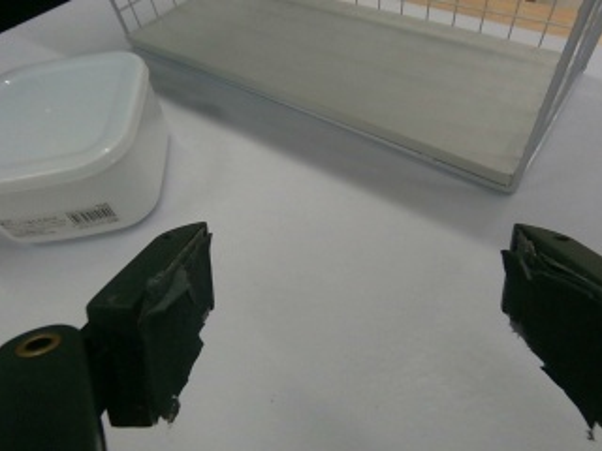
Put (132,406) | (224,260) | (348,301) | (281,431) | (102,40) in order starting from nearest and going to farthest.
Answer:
(132,406) < (281,431) < (348,301) < (224,260) < (102,40)

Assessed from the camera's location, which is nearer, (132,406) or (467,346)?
(132,406)

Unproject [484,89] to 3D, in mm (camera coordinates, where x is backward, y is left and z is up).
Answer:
(-299, -138, 102)

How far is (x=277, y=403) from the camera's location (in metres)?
0.198

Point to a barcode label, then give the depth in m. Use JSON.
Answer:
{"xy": [61, 220], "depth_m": 0.254}

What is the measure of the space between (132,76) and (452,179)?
0.723ft

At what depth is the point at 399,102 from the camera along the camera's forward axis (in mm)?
301

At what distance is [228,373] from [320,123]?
197mm

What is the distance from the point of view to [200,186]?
0.293 m

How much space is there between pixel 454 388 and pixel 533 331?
0.405 feet

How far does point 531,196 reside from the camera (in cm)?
25.1

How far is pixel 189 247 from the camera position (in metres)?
0.087

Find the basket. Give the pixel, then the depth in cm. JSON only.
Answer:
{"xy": [377, 77], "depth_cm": 32.4}

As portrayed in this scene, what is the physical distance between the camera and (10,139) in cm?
24.5

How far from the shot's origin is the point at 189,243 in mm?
88

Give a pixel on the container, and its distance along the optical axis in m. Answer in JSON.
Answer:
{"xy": [57, 141], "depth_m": 0.240}

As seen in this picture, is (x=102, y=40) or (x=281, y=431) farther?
(x=102, y=40)

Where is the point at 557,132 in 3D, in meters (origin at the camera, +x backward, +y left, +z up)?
(-0.281, -0.184, 0.067)

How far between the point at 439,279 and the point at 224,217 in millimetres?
141

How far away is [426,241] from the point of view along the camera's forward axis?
9.51 inches
